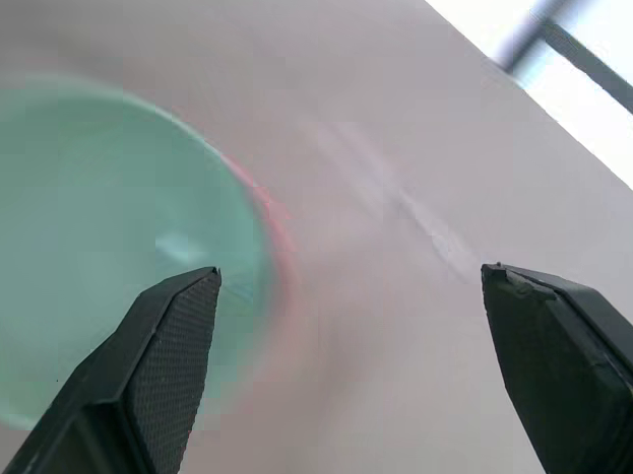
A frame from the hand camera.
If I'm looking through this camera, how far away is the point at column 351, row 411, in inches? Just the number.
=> 9.3
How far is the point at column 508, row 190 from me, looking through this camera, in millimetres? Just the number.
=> 429
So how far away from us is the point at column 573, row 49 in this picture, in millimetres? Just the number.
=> 754
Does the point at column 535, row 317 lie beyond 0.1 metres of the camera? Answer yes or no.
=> no
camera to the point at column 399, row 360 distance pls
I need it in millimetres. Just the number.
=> 267
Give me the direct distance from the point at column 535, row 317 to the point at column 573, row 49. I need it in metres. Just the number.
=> 0.891
